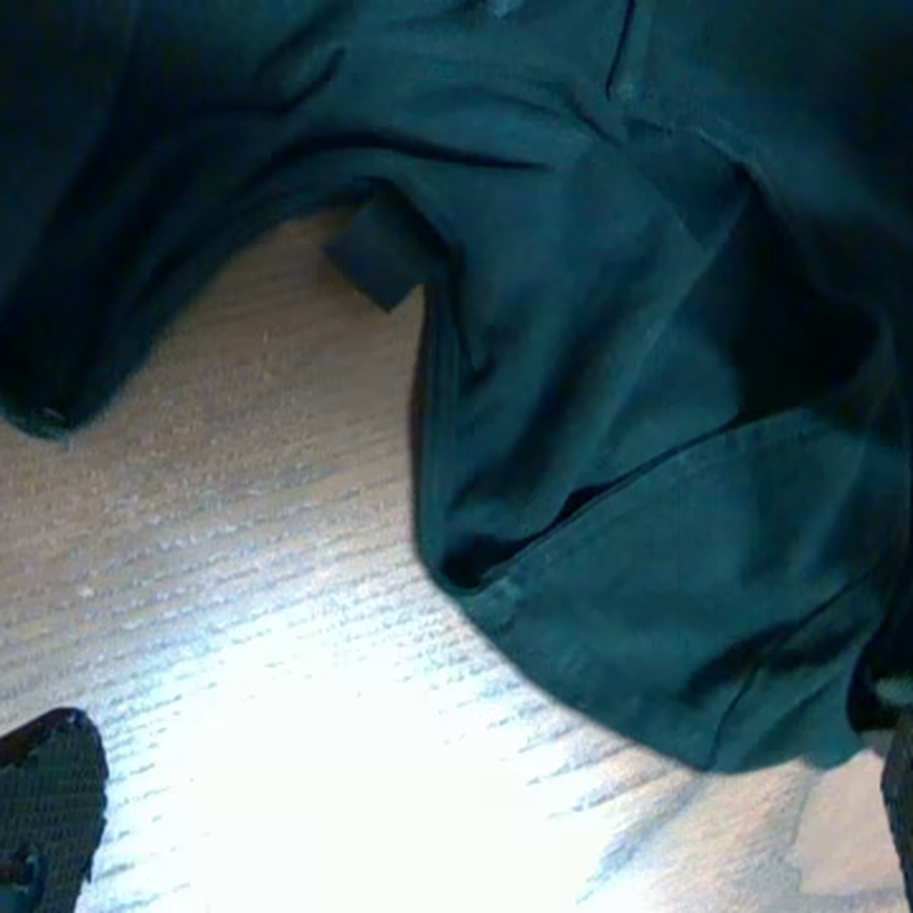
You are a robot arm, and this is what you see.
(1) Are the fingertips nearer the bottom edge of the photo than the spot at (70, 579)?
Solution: yes
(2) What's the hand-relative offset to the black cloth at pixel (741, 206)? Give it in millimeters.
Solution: right by 71, then up by 36, then forward by 158
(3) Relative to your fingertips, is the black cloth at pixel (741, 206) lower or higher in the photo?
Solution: higher
